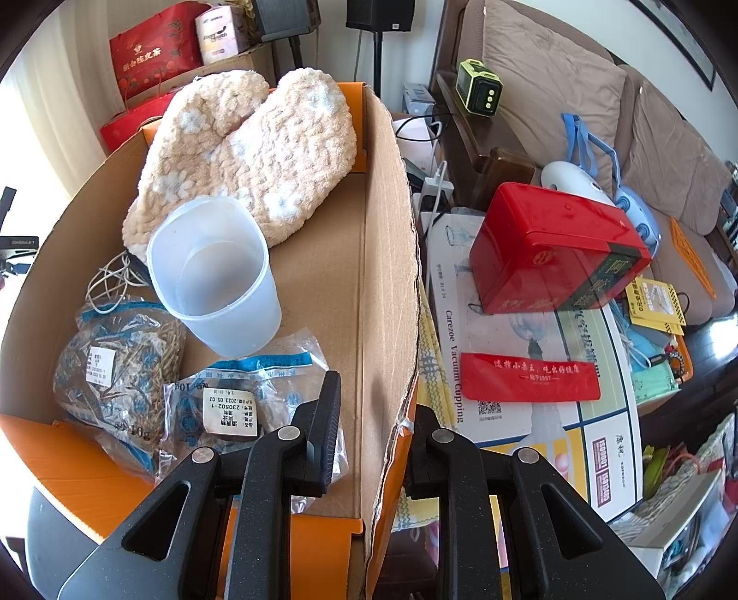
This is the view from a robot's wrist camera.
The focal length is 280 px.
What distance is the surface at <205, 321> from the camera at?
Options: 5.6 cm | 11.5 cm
11.5 cm
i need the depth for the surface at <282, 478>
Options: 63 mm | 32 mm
63 mm
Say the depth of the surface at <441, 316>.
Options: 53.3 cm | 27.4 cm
27.4 cm
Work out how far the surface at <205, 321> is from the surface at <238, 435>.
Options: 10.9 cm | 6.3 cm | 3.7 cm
6.3 cm
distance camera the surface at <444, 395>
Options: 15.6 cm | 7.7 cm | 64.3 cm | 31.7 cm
15.6 cm
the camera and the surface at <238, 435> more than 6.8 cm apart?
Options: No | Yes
Yes
